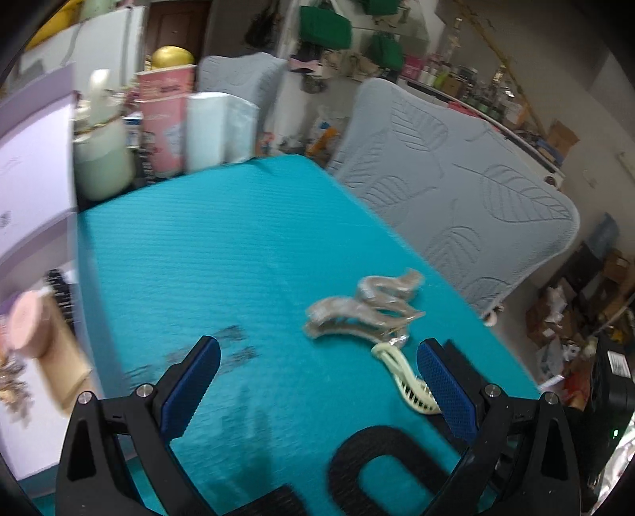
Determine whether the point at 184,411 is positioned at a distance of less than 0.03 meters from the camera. Nope
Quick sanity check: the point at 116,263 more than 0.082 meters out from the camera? Yep
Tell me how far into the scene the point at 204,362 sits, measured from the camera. About 0.092 meters
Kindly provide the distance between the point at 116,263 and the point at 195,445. About 0.187 meters
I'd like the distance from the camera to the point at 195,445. About 0.115 meters
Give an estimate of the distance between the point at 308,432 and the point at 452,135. About 0.443 meters
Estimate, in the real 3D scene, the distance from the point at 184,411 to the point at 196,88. About 0.885 meters
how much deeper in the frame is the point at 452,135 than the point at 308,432 About 0.174 meters
